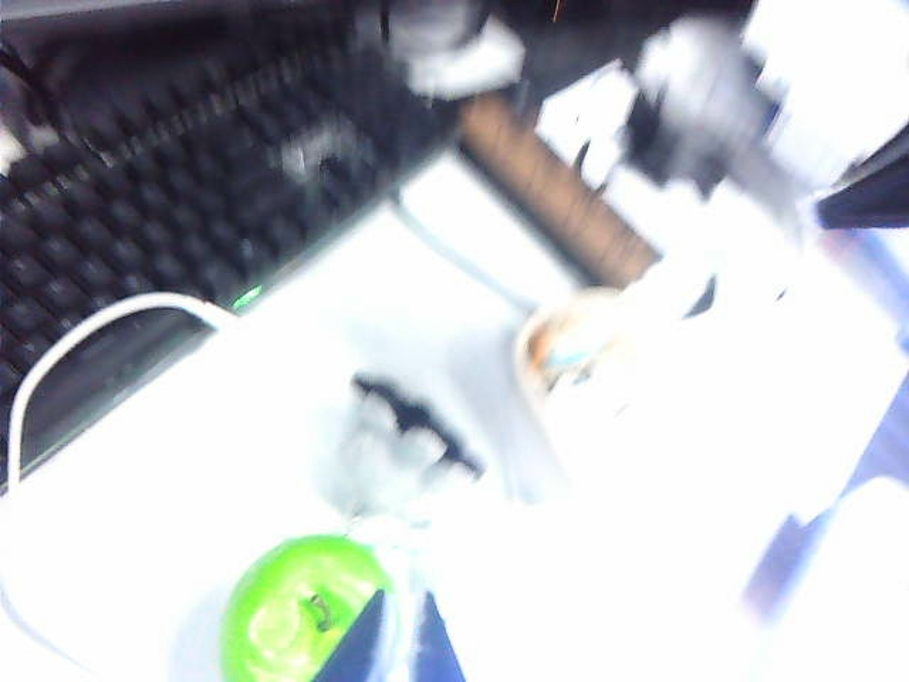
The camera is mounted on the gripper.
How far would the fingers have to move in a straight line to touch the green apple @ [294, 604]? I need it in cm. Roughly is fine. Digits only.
19
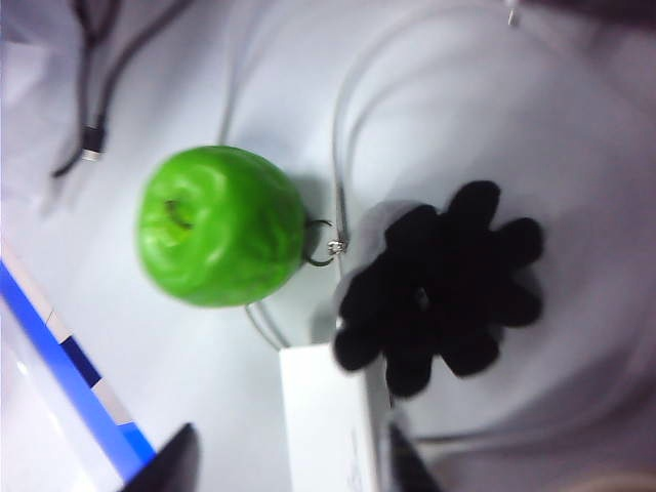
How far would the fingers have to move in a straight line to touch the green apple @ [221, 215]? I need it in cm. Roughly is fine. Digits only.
12
